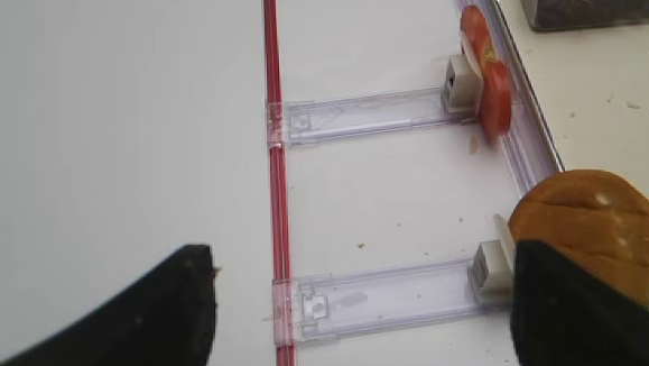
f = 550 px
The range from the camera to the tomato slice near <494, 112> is 35.3 cm.
